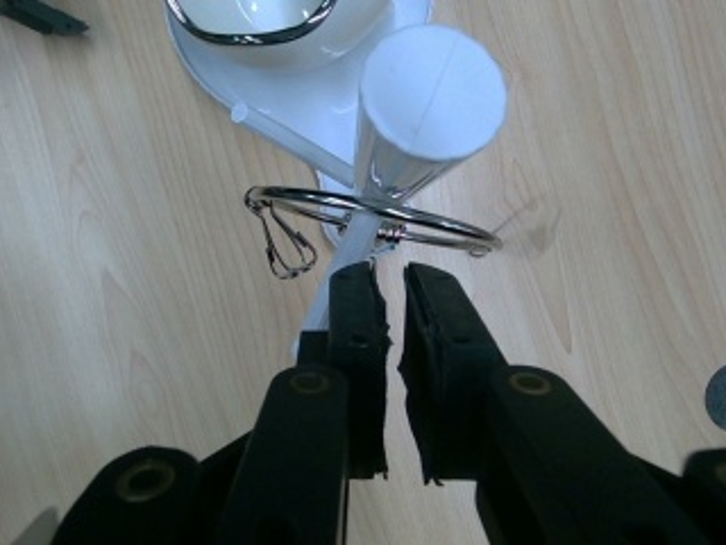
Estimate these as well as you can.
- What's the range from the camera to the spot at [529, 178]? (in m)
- 0.325 m
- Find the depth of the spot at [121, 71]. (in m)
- 0.313 m
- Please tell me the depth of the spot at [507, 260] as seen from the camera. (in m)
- 0.327 m
